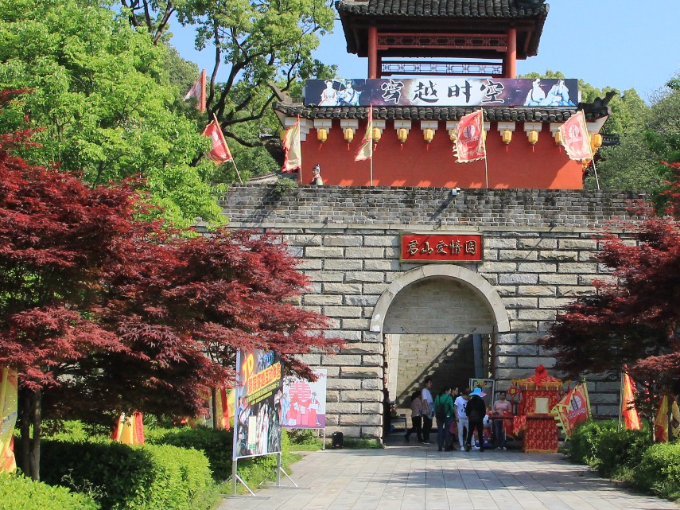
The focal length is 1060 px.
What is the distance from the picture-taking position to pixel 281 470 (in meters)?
15.2

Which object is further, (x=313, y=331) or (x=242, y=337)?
(x=313, y=331)

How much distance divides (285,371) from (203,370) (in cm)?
733

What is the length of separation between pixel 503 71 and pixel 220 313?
16911 mm

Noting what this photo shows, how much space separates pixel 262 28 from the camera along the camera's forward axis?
2980cm

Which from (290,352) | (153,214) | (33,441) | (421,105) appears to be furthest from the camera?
(421,105)

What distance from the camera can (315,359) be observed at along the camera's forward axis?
2092cm

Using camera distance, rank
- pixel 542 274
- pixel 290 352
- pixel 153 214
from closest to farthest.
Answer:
pixel 290 352, pixel 153 214, pixel 542 274

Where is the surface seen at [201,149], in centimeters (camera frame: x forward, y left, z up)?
(2295, 287, 223)

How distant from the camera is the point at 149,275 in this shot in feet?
34.2

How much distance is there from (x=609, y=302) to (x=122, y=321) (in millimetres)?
8423

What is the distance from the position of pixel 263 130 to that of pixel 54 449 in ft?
78.7

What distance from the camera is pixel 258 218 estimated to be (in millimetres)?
21428

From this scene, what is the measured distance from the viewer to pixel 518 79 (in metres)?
25.2

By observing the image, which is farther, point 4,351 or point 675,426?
point 675,426

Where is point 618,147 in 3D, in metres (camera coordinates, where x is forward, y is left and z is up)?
(39.74, -10.65, 4.13)

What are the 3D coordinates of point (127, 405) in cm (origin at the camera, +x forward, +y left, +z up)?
(1009, 193, -139)

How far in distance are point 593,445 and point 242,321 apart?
24.2ft

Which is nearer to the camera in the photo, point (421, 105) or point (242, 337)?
point (242, 337)

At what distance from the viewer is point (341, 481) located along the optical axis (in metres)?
14.6

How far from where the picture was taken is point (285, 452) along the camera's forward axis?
1723 centimetres

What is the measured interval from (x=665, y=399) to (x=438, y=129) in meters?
11.9

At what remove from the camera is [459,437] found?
2067cm
